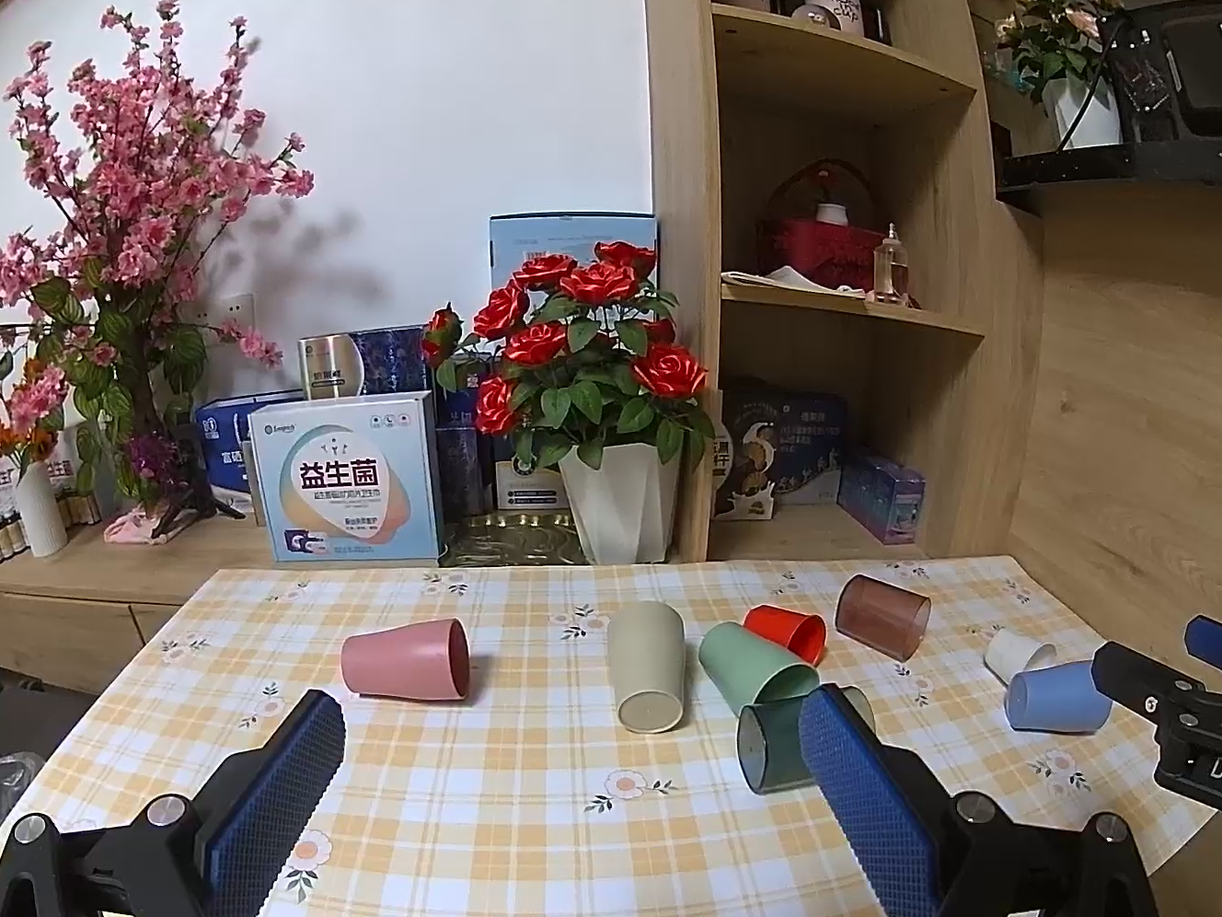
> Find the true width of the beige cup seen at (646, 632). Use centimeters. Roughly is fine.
It measures about 6 cm.
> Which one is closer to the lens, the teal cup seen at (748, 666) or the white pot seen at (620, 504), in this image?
The teal cup is closer.
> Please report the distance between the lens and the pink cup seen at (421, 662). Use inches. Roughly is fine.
18 in from the camera.
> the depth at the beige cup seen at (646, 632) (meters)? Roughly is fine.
It's roughly 0.47 m from the lens.
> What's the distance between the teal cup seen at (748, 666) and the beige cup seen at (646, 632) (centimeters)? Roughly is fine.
I'd say 9 cm.
